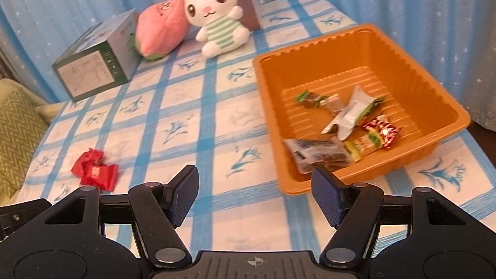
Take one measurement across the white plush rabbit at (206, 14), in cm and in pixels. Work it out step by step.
Real size ≈ 11.1 cm
Opposite edges: (190, 21), (237, 3)
Apparent size = sqrt((237 - 190)^2 + (21 - 3)^2) = 50 px
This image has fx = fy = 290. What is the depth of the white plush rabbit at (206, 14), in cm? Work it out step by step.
Distance from the camera = focal length * real size / apparent size = 290 * 11.1 / 50 = 64.4 cm
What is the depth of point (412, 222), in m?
0.067
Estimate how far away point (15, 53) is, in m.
1.132
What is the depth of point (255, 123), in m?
0.441
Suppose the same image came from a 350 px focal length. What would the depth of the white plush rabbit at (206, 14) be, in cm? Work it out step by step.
Distance from the camera = focal length * real size / apparent size = 350 * 11.1 / 50 = 77.7 cm
